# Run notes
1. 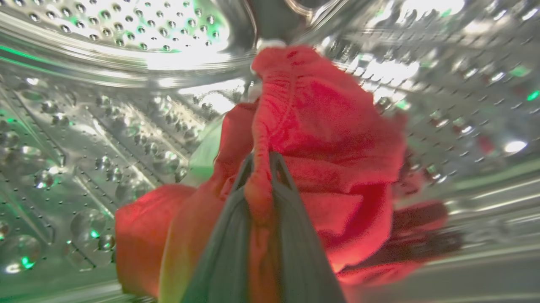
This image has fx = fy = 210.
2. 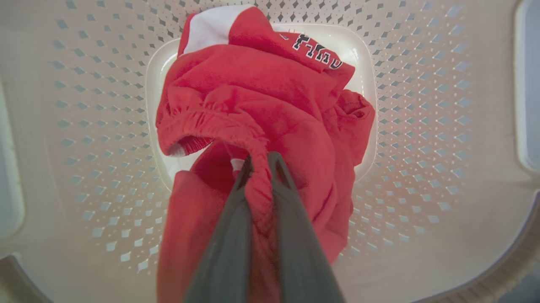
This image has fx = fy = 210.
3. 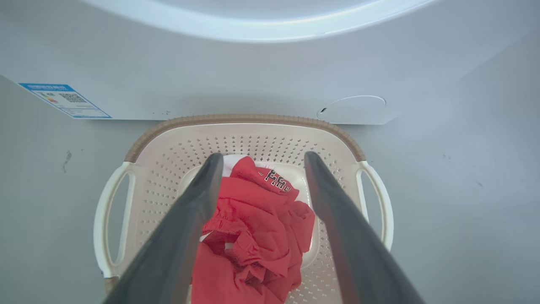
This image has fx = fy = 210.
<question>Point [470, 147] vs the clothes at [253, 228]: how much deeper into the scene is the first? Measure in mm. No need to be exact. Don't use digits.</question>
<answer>two hundred eleven millimetres</answer>
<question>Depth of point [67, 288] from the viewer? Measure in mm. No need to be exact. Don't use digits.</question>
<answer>three hundred twenty-three millimetres</answer>
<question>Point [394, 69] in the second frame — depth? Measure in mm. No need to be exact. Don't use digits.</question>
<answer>two hundred fourteen millimetres</answer>
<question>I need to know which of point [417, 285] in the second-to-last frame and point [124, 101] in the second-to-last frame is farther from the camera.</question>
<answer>point [124, 101] in the second-to-last frame</answer>
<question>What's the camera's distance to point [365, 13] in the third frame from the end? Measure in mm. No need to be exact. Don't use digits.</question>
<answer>two hundred sixty-nine millimetres</answer>
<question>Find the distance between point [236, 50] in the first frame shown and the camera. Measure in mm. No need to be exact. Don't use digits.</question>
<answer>three hundred sixteen millimetres</answer>
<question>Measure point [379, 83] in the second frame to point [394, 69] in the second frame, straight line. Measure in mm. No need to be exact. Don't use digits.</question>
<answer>twenty-one millimetres</answer>
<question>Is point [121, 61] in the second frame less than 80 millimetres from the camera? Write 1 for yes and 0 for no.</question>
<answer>0</answer>
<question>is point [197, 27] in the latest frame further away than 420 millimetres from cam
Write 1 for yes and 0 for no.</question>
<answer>0</answer>
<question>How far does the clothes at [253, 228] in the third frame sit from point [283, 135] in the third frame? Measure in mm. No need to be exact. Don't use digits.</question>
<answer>one hundred forty millimetres</answer>
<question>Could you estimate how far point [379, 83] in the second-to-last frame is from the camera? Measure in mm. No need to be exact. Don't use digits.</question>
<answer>two hundred thirty-two millimetres</answer>
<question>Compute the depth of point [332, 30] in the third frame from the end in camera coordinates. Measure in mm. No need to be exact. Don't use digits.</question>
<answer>two hundred ninety-nine millimetres</answer>
